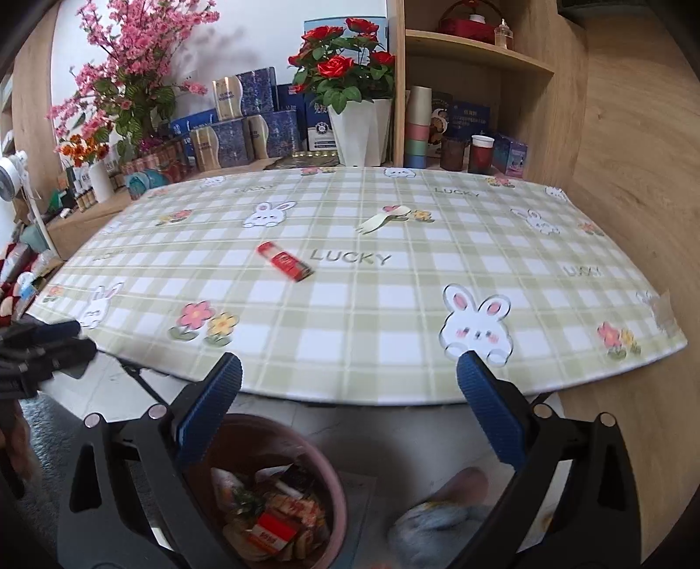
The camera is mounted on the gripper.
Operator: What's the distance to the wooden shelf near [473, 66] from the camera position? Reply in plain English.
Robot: The camera depth at the wooden shelf near [473, 66] is 0.652 m.
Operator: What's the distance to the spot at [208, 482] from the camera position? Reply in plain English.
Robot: The camera depth at the spot at [208, 482] is 0.304 m.
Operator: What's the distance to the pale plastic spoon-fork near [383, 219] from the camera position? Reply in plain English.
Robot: The camera depth at the pale plastic spoon-fork near [383, 219] is 0.372 m.
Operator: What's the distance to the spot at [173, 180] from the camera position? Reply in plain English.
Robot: The camera depth at the spot at [173, 180] is 0.737 m.
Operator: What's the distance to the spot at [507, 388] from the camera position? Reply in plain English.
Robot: The camera depth at the spot at [507, 388] is 0.075 m.
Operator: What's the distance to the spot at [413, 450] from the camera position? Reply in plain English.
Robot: The camera depth at the spot at [413, 450] is 0.548 m.
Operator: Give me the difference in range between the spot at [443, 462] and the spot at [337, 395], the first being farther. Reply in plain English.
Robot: The depth of the spot at [443, 462] exceeds that of the spot at [337, 395] by 0.330 m.
